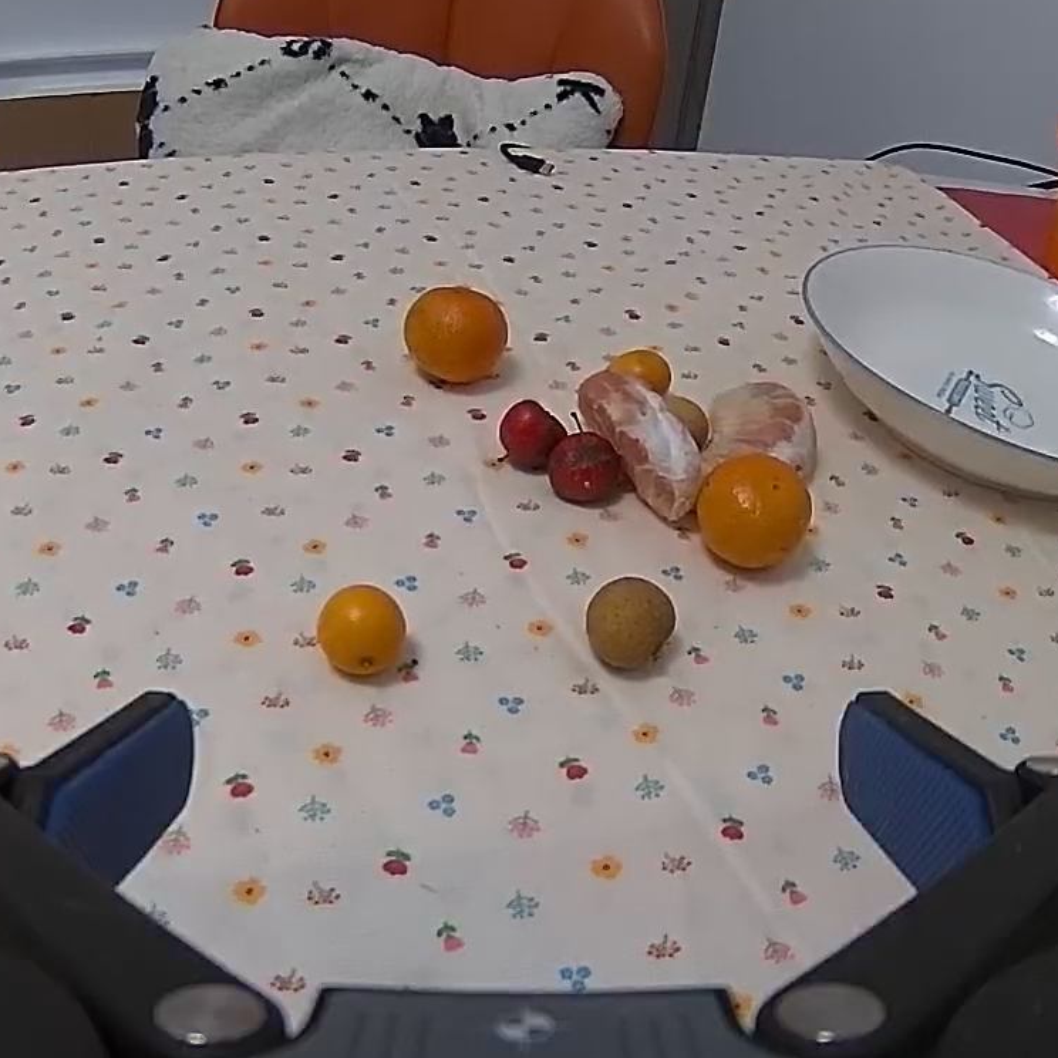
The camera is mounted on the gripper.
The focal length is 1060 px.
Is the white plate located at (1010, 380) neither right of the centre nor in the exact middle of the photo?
No
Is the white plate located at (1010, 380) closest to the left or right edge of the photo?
Right
